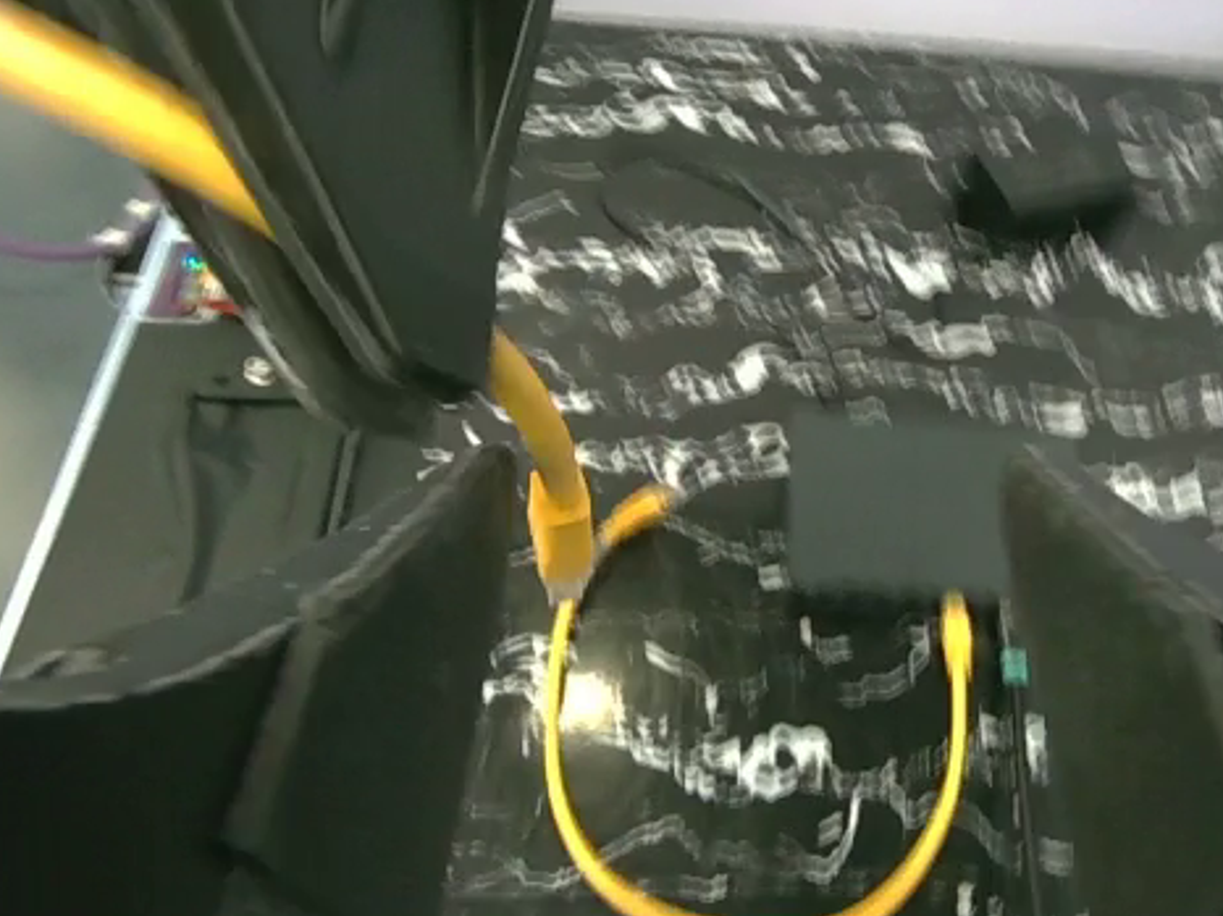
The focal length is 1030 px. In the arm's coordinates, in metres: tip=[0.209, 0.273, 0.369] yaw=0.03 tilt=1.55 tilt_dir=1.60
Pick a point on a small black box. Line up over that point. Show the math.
Small black box: pixel (904, 497)
Spot straight below the gripper: (628, 911)
Offset right in the picture: about 0.126 m
Offset up in the picture: about 0.193 m
Picture right, in the arm's axes = (cos(yaw), sin(yaw)) = (cos(0.03), sin(0.03)) = (1.000, 0.030)
Picture up, in the arm's axes = (-sin(yaw), cos(yaw)) = (-0.030, 1.000)
Move = offset right * picture right + offset up * picture up = 0.126 * (1.000, 0.030) + 0.193 * (-0.030, 1.000) = (0.120, 0.197) m
Goal = tip + move = (0.209, 0.273) + (0.120, 0.197) = (0.329, 0.470) m
Distance to move = sqrt(0.120^2 + 0.197^2) = 0.231 m
Already lined up (within 0.02 m)? 0.231 >= 0.02, so no
